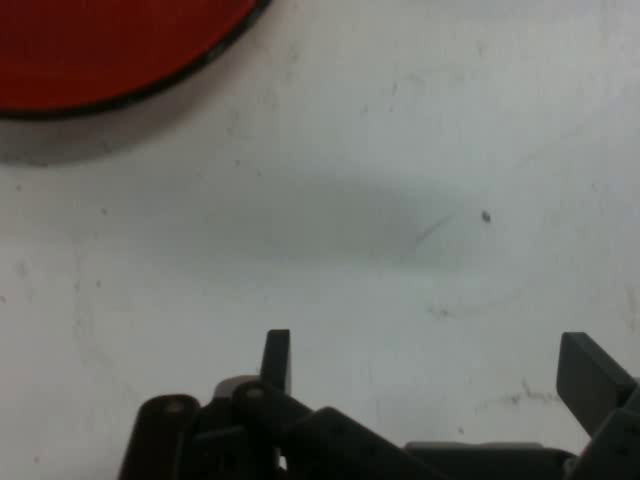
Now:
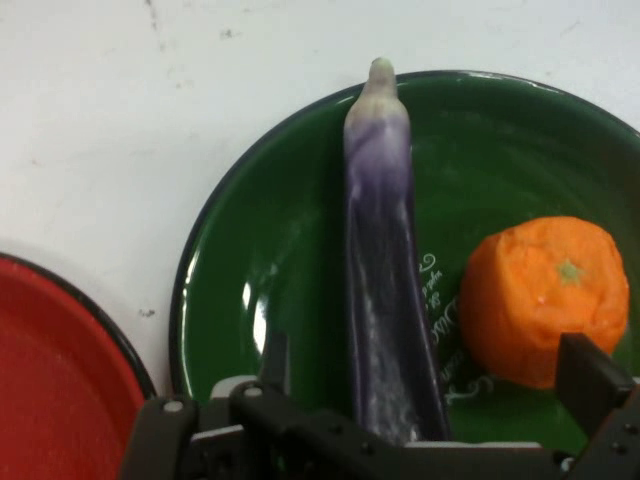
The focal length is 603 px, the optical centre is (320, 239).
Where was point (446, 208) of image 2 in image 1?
out of view
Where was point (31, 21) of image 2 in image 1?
out of view
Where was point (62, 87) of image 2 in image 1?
out of view
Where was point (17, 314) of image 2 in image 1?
out of view
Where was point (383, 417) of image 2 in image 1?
out of view
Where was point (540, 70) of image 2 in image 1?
out of view
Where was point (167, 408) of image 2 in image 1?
on the gripper
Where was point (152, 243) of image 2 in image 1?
out of view
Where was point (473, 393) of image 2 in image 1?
out of view
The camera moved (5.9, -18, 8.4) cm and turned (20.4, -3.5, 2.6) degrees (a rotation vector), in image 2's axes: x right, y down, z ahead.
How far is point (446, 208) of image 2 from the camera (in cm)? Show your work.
In image 1: out of view, so can't triangulate
Estimated depth ≈ 27.7 cm
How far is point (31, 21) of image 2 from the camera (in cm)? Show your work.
In image 1: out of view, so can't triangulate
Estimated depth ≈ 34.4 cm
